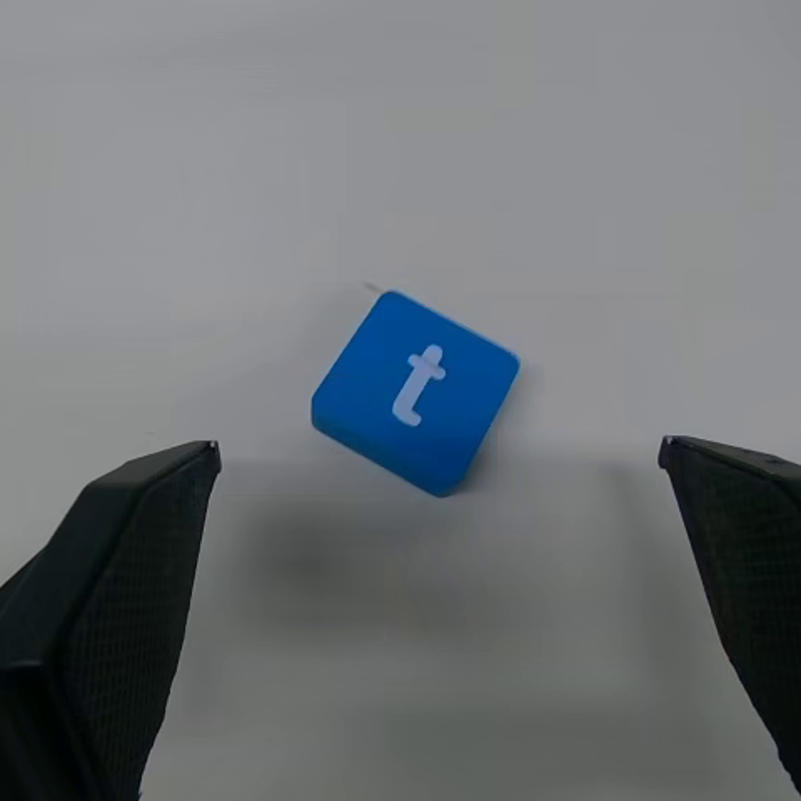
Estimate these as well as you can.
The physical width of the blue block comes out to 1.1 in.
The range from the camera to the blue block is 4.5 in.
